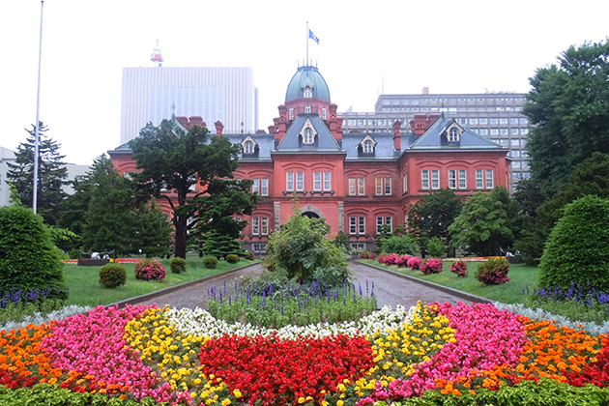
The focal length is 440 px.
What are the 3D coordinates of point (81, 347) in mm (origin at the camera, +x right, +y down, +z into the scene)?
(-3558, 2307, 6977)

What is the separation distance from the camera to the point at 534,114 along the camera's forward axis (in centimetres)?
3195

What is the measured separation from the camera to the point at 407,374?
5.68 m

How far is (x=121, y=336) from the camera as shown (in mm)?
7465

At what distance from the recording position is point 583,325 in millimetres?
7160

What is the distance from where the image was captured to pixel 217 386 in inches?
220

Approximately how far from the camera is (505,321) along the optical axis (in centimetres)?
771

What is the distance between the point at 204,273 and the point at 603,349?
62.5ft

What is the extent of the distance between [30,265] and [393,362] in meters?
8.24

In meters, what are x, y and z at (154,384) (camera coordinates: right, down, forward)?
(-1.97, 2.38, 5.73)

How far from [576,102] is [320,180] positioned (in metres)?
23.6

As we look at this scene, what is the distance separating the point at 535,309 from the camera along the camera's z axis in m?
9.05

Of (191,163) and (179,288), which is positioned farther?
(191,163)

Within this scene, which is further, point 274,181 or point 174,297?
point 274,181

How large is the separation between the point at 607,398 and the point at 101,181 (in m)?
25.7

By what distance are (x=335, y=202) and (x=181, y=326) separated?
3710 centimetres

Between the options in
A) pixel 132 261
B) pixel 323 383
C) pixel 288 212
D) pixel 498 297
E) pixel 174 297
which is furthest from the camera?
pixel 288 212

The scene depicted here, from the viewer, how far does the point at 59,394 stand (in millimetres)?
5125

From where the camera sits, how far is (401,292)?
48.8ft

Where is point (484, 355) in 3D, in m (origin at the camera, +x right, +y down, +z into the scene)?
(2.54, 2.15, 6.16)

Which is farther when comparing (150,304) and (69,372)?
(150,304)

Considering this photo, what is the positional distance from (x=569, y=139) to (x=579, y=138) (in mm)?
867

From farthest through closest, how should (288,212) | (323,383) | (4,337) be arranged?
(288,212), (4,337), (323,383)
